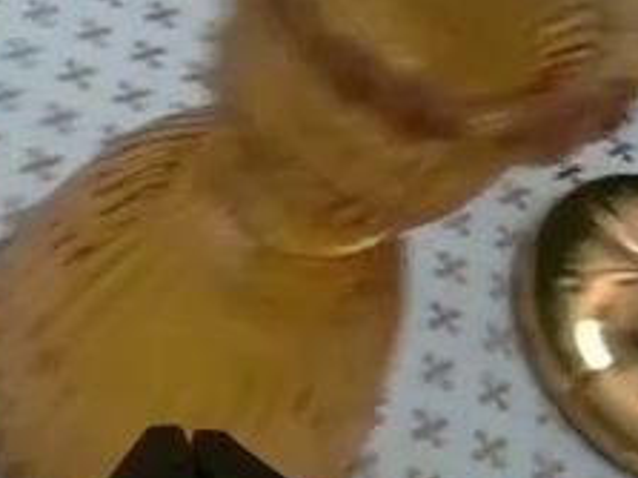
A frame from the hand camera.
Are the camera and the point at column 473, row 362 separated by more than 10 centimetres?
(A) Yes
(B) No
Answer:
A
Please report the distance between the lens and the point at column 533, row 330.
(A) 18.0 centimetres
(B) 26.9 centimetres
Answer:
A
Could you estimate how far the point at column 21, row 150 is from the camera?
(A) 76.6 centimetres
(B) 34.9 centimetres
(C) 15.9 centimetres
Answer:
C
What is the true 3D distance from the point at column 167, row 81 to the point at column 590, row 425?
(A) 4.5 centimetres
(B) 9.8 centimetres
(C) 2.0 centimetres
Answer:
B
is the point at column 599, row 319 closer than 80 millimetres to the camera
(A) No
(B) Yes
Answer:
A
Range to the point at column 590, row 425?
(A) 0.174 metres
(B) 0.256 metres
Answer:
A
